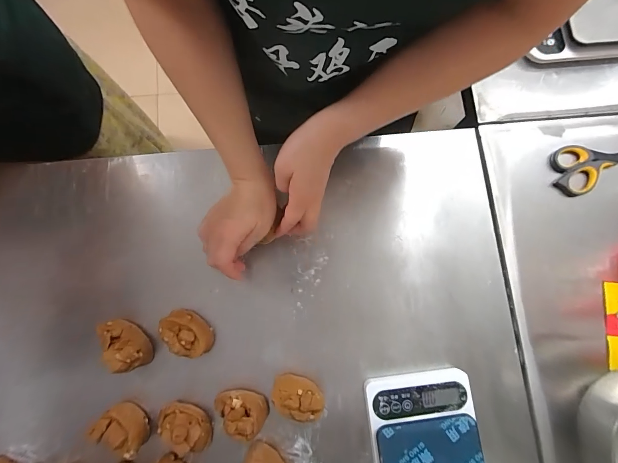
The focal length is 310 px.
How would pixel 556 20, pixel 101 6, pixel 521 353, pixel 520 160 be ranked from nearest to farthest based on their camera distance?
pixel 556 20 < pixel 521 353 < pixel 520 160 < pixel 101 6

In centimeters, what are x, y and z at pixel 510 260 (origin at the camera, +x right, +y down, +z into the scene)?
(28.6, 4.2, 44.3)

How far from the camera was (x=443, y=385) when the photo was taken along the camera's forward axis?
1.304 feet

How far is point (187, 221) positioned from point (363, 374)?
33.4cm

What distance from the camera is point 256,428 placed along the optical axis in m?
0.368

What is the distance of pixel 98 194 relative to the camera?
45.6 cm

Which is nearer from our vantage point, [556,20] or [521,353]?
[556,20]

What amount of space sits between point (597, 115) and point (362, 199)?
40.8 centimetres

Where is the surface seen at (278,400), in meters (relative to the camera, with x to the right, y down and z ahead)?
(-0.037, 0.206, 0.380)

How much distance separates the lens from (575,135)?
477 mm

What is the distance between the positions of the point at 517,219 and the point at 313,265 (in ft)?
1.009

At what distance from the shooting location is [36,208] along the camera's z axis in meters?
0.456

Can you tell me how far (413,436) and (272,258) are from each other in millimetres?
283

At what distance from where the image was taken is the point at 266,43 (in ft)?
0.863

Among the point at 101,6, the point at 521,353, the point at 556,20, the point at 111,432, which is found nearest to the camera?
the point at 556,20

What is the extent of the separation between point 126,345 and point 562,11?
543mm

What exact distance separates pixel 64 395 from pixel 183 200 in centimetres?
30.3

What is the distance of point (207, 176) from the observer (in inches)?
18.61

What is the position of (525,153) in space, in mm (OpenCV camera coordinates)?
(332, -120, 476)

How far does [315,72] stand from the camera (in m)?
0.299

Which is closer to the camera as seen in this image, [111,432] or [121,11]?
[111,432]

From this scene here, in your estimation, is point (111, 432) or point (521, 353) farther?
point (521, 353)

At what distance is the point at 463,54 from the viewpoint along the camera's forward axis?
0.877ft
